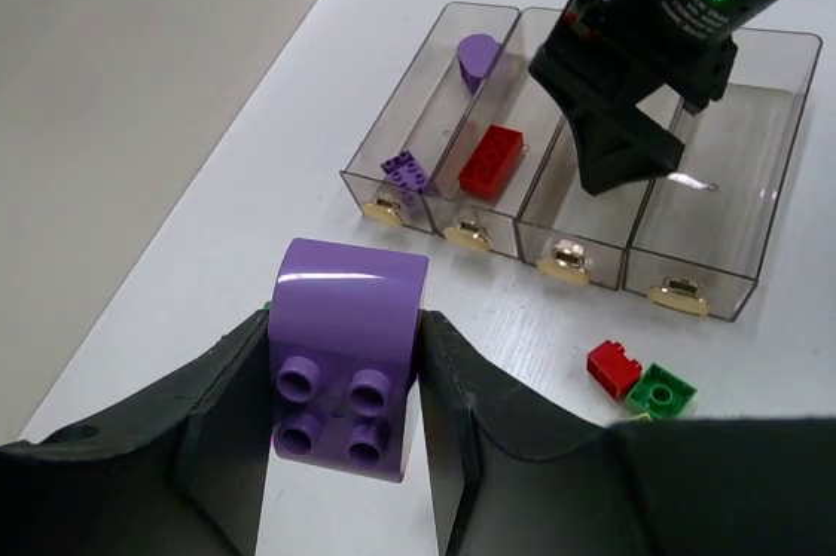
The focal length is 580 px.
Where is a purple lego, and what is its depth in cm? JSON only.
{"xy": [345, 302], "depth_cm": 12.2}
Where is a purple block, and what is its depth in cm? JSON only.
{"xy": [478, 49], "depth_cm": 56.9}
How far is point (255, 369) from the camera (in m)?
0.114
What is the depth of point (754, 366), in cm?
39.3
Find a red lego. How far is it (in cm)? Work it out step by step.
Position in the image: (485, 176)
Edge pixels: (474, 195), (508, 128)
Size in the image = √((508 − 474)² + (195 − 128)²) = 75 px
Actual size ≈ 7.0 cm
Distance = focal length × actual size / size in the image = 580 × 7.0 / 75 = 54.1 cm
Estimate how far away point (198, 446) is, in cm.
7.7
